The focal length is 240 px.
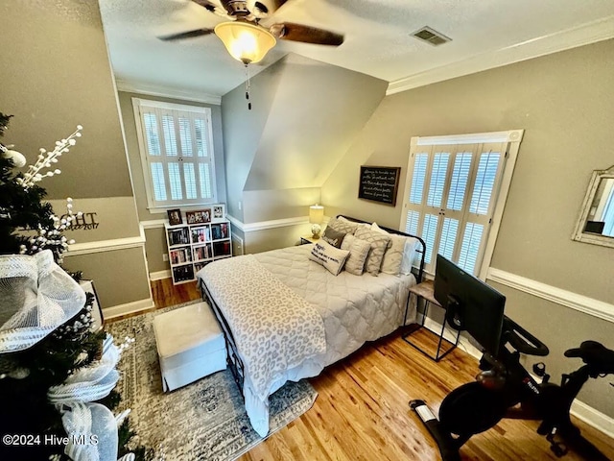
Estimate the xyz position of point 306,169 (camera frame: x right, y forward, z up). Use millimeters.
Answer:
(-7, 3688, 919)

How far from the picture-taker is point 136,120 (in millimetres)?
3150

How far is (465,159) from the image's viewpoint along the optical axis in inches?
87.9

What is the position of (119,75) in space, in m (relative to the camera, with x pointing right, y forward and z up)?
(-2.07, 2.70, 1.71)

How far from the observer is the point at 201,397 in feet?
6.18

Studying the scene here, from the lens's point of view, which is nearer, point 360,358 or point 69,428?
point 69,428

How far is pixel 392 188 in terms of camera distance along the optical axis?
9.55ft

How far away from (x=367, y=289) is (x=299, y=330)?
2.67 ft

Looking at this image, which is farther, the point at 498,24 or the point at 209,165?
the point at 209,165

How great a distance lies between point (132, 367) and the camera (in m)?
2.12

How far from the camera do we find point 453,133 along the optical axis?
7.62ft

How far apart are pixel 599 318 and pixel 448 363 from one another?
111 cm

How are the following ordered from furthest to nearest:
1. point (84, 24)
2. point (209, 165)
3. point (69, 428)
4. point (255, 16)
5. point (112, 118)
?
point (209, 165)
point (112, 118)
point (84, 24)
point (255, 16)
point (69, 428)

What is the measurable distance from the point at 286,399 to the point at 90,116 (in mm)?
2659

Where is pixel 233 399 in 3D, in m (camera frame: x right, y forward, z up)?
(-0.56, 1.88, -1.30)

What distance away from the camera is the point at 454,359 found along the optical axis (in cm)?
232

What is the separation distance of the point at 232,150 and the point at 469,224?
122 inches

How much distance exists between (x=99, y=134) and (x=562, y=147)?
354 centimetres

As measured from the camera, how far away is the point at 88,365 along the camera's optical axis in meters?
0.84

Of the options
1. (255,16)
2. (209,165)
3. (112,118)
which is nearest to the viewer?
(255,16)

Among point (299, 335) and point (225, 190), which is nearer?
point (299, 335)

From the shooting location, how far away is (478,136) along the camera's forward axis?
2.13 metres

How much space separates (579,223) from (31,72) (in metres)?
3.78
